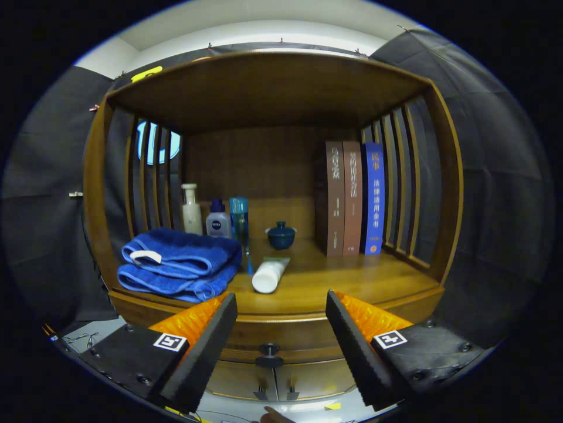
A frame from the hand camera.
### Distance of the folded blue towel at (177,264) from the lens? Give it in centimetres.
23.4

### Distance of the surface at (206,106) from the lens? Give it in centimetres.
31.5

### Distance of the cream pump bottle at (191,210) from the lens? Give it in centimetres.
40.1

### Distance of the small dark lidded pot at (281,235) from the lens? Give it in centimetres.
41.6

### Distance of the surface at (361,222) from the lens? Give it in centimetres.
38.6

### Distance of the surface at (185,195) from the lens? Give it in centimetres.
40.2

